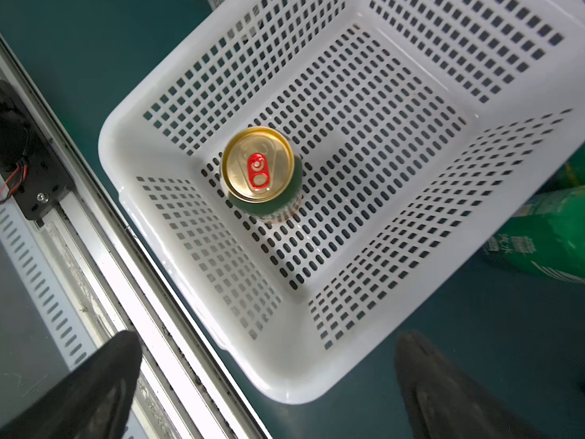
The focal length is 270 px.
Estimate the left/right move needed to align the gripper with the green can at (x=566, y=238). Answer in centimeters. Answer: That's 20.7 centimeters right.
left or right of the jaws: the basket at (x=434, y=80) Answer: Going by the photo, right.
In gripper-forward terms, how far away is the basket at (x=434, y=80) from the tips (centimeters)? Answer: Around 27.2 centimeters forward.
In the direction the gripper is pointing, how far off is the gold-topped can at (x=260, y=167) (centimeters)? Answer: That'd be 12.3 centimeters.
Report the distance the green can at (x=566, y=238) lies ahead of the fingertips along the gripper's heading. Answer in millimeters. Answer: About 89 millimeters.
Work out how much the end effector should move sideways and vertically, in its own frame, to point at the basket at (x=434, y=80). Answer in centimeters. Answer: Shift 19.9 centimeters right and 6.3 centimeters up.
